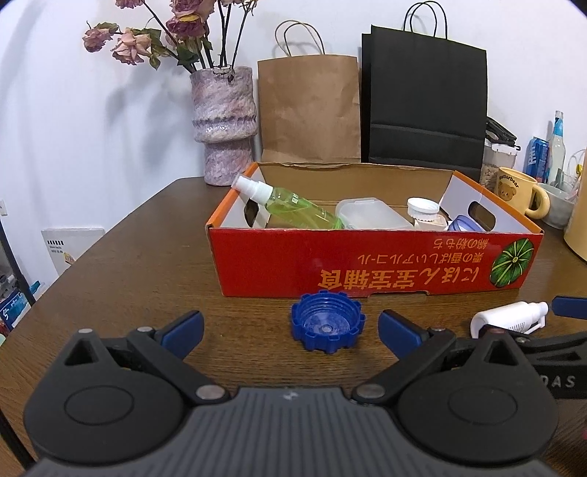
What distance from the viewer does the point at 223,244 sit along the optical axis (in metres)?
0.21

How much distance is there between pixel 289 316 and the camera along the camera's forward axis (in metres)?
0.22

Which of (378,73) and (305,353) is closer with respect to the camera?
(305,353)

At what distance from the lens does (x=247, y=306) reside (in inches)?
9.25

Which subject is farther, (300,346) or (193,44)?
(193,44)

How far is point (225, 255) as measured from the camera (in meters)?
0.22

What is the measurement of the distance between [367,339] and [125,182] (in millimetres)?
766

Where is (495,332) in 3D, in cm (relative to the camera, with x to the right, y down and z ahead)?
(8.0, 3.4, 8.1)

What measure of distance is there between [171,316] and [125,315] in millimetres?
51

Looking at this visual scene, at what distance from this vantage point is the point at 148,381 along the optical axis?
58 millimetres

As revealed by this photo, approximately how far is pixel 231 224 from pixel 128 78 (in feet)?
2.06

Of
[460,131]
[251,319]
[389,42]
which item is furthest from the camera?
[460,131]

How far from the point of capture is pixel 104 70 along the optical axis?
1.668 feet

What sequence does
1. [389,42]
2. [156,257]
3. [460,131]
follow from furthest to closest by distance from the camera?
[460,131] → [389,42] → [156,257]

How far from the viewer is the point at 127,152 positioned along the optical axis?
24.78 inches

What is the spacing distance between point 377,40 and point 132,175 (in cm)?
69.3

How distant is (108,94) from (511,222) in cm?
90.9

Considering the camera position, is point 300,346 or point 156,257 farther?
point 156,257

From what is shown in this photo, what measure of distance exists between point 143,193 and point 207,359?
663mm

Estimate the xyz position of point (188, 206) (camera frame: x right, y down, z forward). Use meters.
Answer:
(-0.181, -0.068, 0.456)

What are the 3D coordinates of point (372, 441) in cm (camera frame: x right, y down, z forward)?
(1.6, 3.9, 4.3)

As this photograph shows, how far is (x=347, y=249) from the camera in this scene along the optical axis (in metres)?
0.21

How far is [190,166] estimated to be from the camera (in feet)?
2.11
